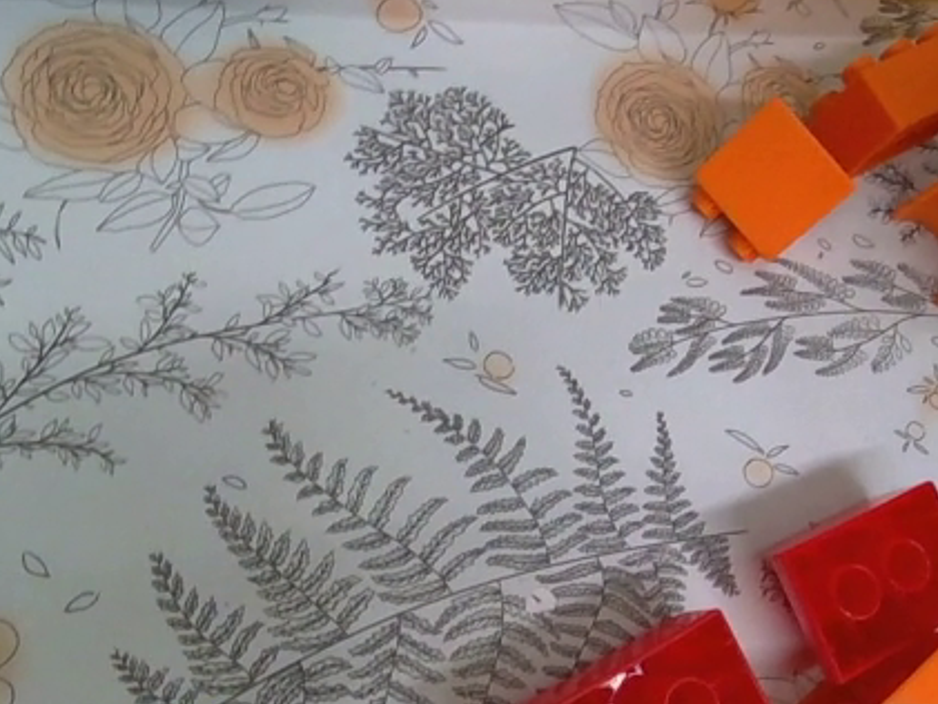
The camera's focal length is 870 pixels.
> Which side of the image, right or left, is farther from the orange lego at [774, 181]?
left
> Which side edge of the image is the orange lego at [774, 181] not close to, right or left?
left
